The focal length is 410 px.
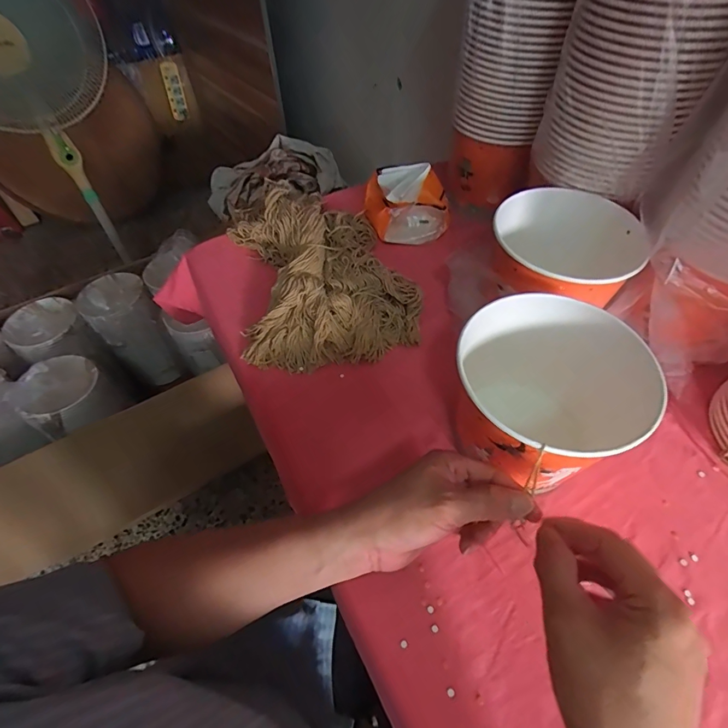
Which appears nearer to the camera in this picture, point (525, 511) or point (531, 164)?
point (525, 511)

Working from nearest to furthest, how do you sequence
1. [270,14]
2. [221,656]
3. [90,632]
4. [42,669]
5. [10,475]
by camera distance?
[42,669], [90,632], [221,656], [10,475], [270,14]

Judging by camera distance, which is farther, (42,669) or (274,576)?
(274,576)

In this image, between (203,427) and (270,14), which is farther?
(270,14)

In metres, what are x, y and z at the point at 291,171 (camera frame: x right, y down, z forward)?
(-0.206, -0.542, 1.144)

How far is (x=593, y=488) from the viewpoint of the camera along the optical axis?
41.0 centimetres

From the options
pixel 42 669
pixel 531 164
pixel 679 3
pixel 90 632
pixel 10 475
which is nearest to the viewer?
pixel 42 669

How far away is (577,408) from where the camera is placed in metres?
0.433

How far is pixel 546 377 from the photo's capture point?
43.8cm

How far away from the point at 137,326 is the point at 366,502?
38.16 inches

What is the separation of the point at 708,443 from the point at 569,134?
0.374m

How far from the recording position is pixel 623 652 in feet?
0.688

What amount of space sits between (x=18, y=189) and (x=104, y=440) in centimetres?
169.1

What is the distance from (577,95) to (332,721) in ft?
2.403

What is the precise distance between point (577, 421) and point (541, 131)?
1.207ft

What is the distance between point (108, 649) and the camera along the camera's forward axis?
294 mm

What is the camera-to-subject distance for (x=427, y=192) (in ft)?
2.046

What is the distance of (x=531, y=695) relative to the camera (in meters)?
0.316

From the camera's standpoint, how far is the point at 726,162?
1.083ft

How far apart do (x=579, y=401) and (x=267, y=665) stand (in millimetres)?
472

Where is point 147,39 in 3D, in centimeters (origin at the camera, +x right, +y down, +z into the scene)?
(-101.1, -151.6, 189.4)

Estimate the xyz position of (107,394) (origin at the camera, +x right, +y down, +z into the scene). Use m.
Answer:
(-0.569, 0.068, 0.900)

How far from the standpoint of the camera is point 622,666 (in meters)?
0.207
